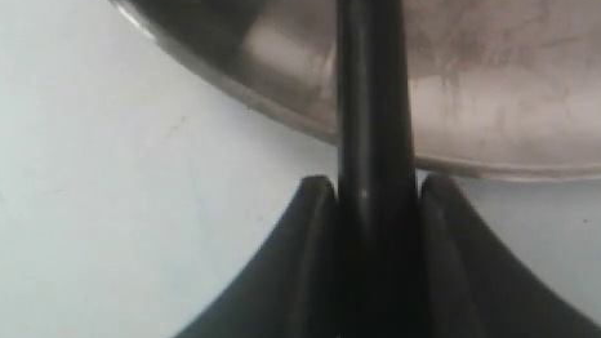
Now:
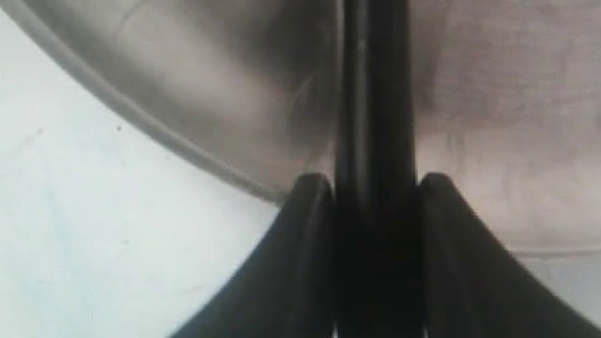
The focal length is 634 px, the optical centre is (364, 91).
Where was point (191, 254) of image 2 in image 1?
hidden
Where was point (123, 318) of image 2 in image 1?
hidden
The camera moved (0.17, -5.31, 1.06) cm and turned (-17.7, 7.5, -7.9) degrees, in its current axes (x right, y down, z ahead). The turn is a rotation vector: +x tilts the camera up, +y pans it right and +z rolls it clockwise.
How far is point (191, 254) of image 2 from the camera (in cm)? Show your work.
In image 1: hidden, so can't triangulate
Depth ≈ 14.4 cm
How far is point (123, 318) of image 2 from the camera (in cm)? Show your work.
In image 1: hidden, so can't triangulate
Depth ≈ 14.6 cm
